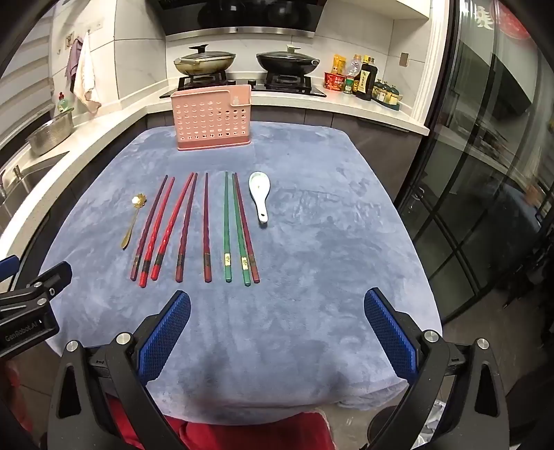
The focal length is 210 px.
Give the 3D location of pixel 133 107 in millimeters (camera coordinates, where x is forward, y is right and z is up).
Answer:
(649, -627, 542)

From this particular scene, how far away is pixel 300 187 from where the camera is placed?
0.394 meters

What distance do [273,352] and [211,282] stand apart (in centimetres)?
11.2

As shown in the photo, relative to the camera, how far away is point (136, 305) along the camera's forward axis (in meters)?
0.214

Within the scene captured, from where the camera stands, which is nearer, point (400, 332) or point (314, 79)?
point (400, 332)

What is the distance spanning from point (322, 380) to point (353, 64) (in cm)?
150.2

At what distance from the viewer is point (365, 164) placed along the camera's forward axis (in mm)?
493

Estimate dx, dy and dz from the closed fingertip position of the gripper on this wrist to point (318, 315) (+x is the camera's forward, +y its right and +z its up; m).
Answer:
(0.103, 0.045, -0.059)

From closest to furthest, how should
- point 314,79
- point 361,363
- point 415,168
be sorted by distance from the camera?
point 361,363 < point 415,168 < point 314,79

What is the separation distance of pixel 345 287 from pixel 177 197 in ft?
1.022

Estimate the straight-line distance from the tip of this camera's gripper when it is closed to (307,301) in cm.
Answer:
12.8

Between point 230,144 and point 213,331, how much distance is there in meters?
0.432

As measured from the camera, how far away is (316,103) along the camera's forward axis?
2.419ft

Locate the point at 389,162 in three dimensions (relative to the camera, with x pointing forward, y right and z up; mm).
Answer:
(964, 574, 366)

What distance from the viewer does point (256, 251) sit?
0.289 m

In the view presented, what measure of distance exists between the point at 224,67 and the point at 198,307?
1093mm

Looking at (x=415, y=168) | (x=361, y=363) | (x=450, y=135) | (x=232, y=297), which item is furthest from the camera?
(x=415, y=168)

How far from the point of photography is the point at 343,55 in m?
0.974

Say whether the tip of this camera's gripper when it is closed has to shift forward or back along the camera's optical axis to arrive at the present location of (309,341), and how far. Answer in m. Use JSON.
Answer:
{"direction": "forward", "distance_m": 0.081}

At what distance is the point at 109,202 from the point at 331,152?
1.747 feet

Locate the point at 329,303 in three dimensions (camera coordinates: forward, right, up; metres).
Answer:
(0.243, 0.061, -0.085)

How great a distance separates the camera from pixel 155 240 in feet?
0.932

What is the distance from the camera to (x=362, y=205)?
376 millimetres

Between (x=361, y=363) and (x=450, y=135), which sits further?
(x=450, y=135)

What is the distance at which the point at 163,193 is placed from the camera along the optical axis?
355 millimetres

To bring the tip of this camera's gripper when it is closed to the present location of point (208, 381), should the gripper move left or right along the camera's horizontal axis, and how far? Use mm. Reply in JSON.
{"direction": "left", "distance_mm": 72}

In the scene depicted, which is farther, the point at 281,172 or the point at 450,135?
the point at 450,135
